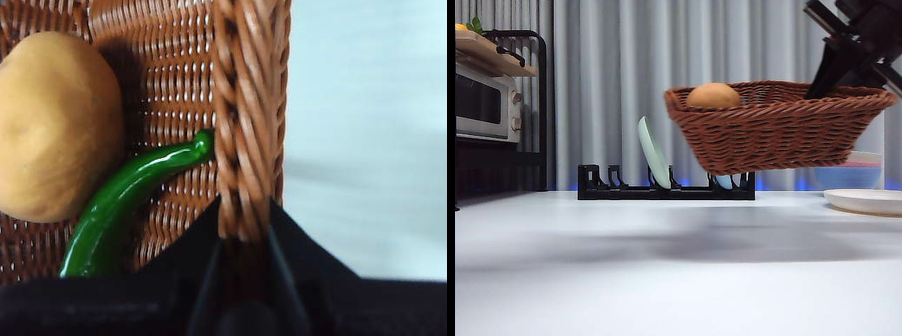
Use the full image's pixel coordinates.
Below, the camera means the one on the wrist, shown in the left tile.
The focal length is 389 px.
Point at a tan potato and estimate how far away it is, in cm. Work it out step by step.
Pixel: (47, 128)
Endpoints: (40, 33), (55, 222)
Size in pixels = sqrt((55 - 40)^2 + (222 - 33)^2) = 190 px
Real size: about 8.3 cm
Depth = focal length * real size / size in pixels = 389 * 8.3 / 190 = 17.0 cm
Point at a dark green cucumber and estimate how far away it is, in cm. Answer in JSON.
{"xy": [125, 196], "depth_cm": 17.1}
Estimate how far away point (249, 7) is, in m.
0.10
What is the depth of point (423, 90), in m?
0.26
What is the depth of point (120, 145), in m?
0.19
